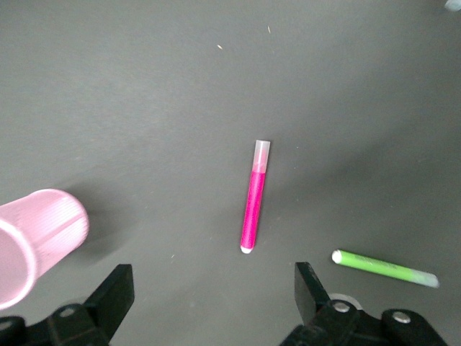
**Question:** A hand reaching in from which edge of the photo is less likely to knock the pink cup, left or right?
**Answer:** right

**Question:** If the gripper slid straight sideways into the pink cup, which side of the pink cup, as the camera sees it, would take the hit, right or left?
**Answer:** right

